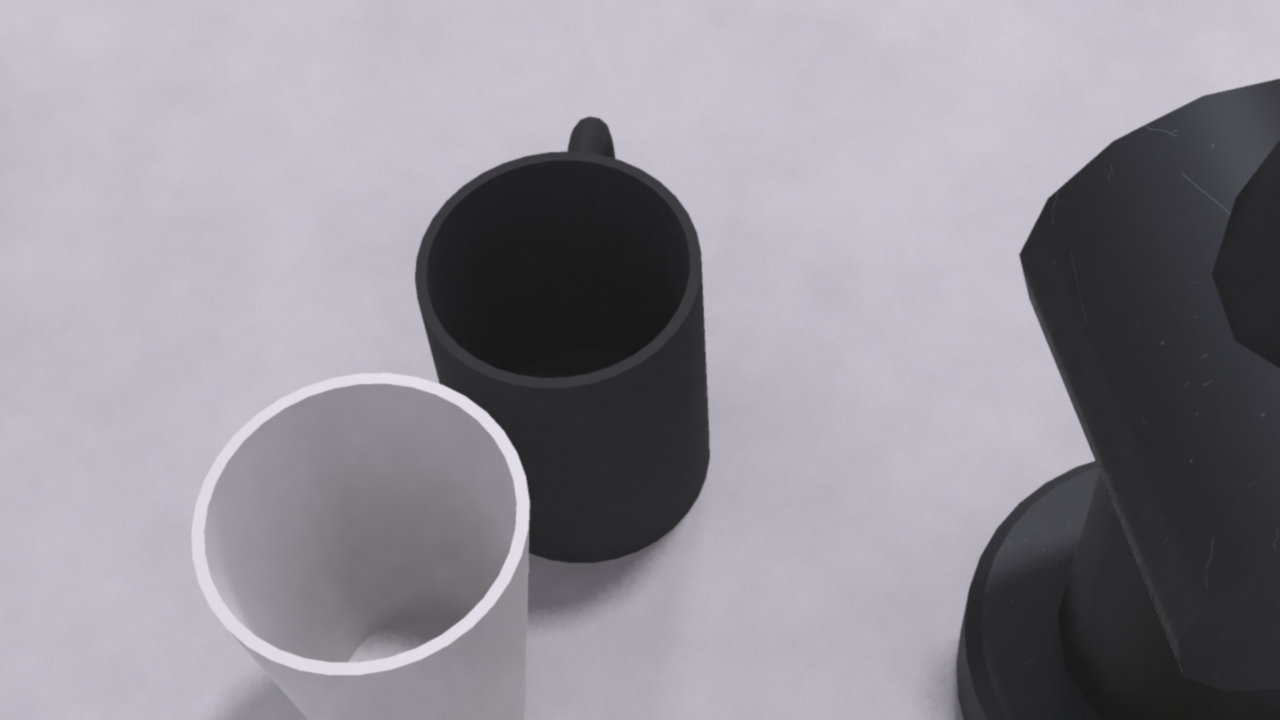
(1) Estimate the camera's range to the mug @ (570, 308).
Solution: roughly 60.2 cm
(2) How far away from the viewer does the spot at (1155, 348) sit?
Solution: roughly 39.8 cm
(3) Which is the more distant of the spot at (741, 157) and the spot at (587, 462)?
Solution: the spot at (741, 157)
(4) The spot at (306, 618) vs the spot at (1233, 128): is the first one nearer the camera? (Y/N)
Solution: N
